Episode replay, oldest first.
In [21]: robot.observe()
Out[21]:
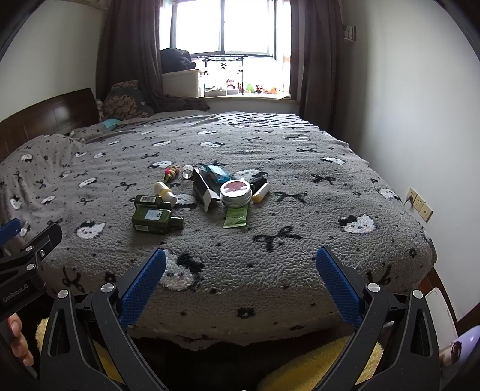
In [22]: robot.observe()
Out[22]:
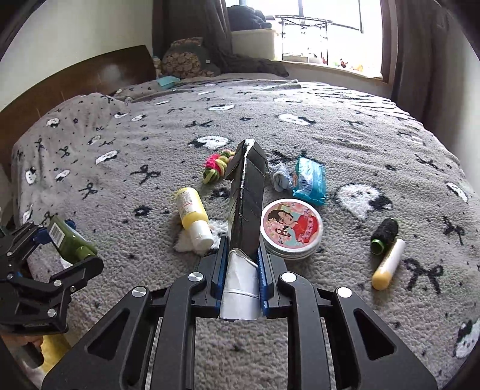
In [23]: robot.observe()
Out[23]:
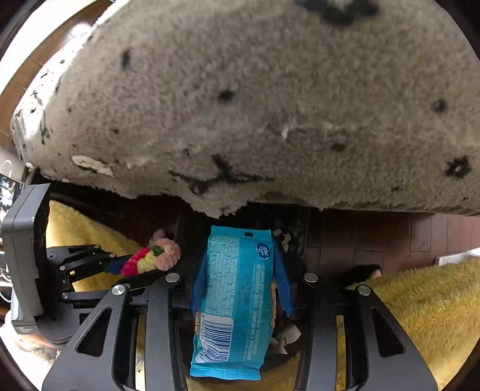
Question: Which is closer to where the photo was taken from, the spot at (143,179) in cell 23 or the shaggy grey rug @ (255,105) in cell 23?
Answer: the shaggy grey rug @ (255,105) in cell 23

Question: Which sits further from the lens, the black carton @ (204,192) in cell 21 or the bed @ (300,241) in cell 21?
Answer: the black carton

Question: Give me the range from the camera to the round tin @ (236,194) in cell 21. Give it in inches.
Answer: approx. 15.0 inches

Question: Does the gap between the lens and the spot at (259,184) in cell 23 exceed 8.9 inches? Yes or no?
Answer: no

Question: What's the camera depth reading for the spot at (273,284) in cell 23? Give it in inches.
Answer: approx. 3.8 inches

